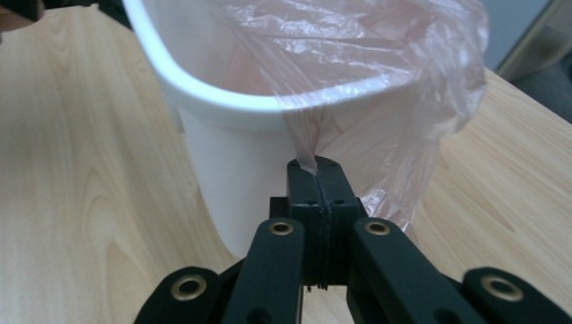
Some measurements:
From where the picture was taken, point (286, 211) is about 3.4 in away.
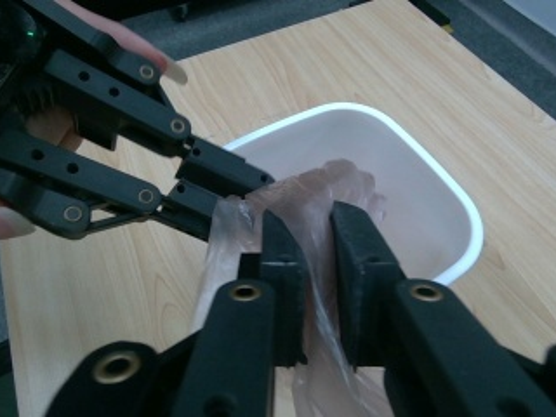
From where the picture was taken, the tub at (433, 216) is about 8.5 in away.
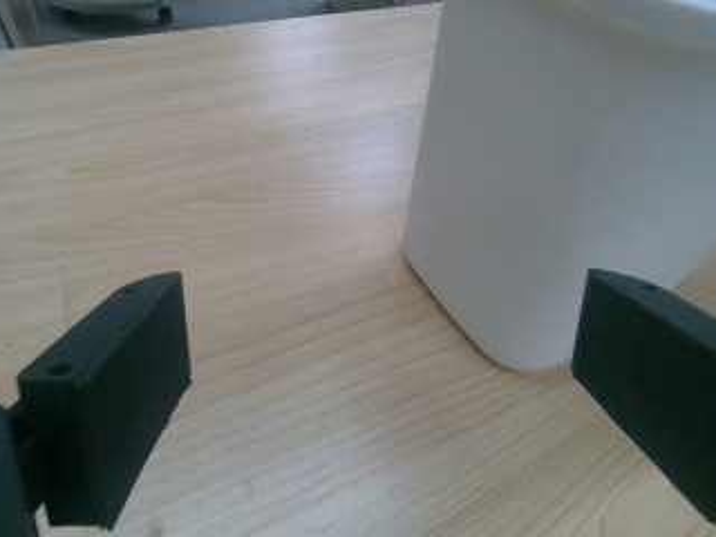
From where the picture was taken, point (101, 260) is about 9.4 in away.
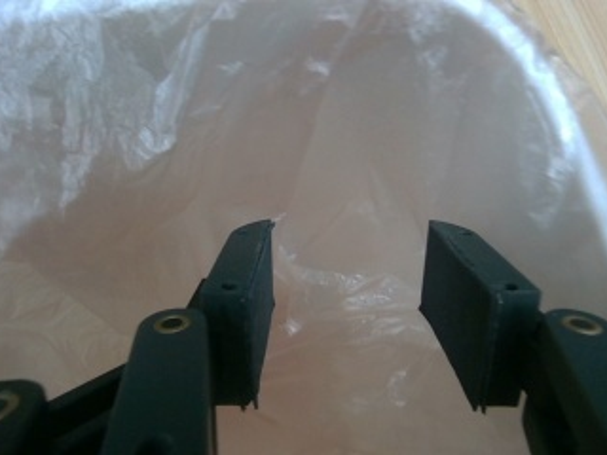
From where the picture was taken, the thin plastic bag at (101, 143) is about 8.5 in away.
